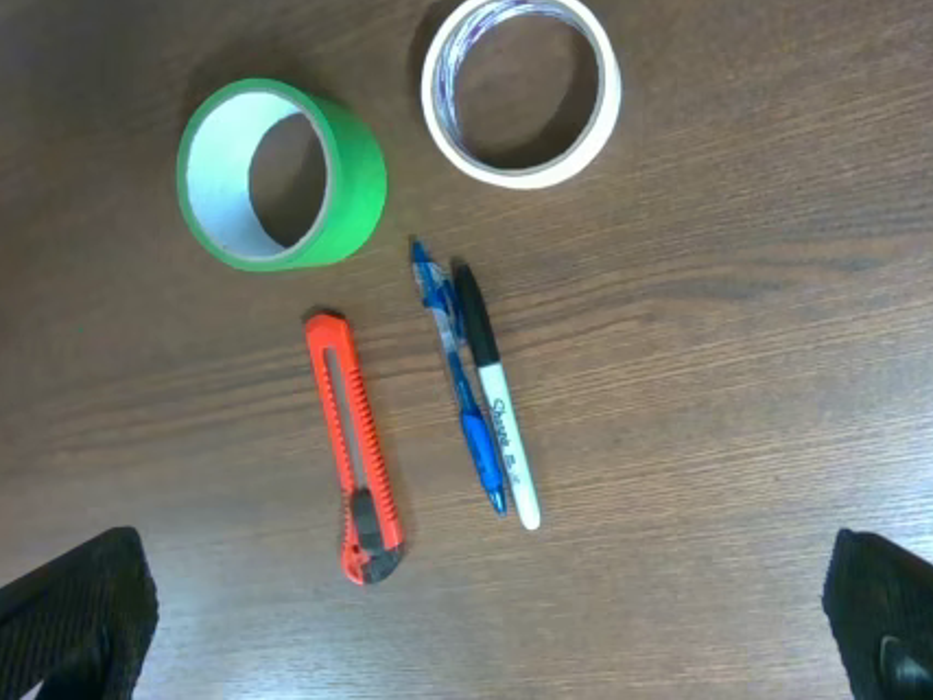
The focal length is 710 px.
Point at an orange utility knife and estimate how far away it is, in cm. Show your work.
Location: (374, 537)
Edges: (336, 315), (377, 581)
Apparent span = sqrt((377 - 336)^2 + (581 - 315)^2) = 269 px
Real span ≈ 14.6 cm
Distance from the camera = focal length * real span / apparent span = 710 * 14.6 / 269 = 38.5 cm
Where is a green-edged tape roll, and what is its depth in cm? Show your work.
Location: (243, 110)
Edges: (178, 175), (385, 175)
Apparent span = 385 - 178 = 207 px
Real span ≈ 10.0 cm
Distance from the camera = focal length * real span / apparent span = 710 * 10.0 / 207 = 34.3 cm
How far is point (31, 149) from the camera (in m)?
0.431
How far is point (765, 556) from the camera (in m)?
0.337
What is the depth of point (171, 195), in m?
0.407
